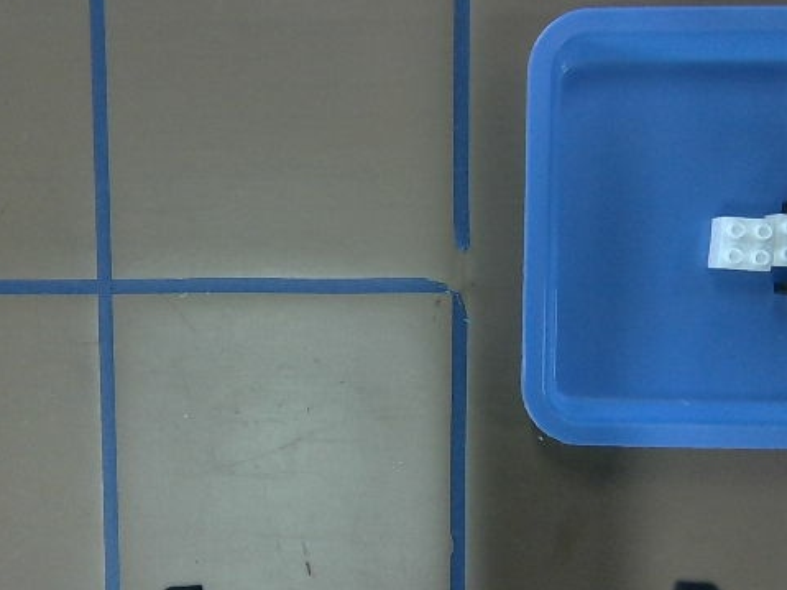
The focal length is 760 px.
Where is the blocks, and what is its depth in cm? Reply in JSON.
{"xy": [769, 245], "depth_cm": 47.2}
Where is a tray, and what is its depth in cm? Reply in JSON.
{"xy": [544, 252], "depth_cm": 47.1}
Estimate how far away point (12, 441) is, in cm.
53.5
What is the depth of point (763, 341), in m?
0.497
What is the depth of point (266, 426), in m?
0.523
